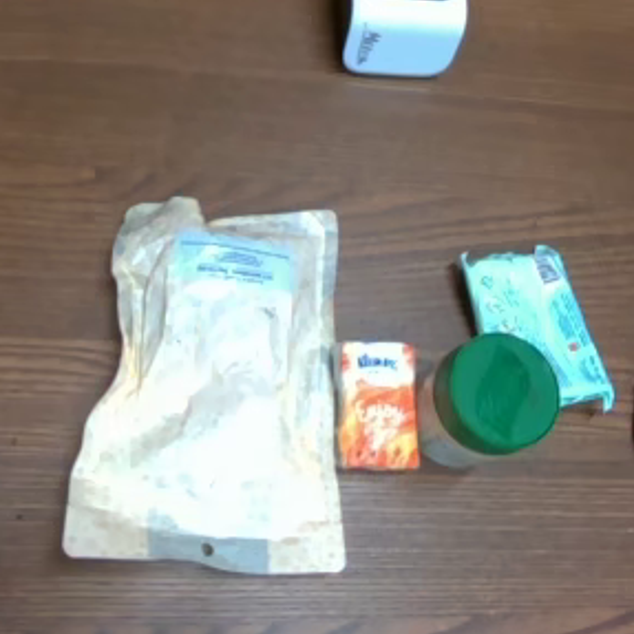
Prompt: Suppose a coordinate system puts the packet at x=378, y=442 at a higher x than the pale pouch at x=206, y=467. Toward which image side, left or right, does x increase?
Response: Right

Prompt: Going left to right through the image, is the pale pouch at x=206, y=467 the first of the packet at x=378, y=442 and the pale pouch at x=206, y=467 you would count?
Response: Yes

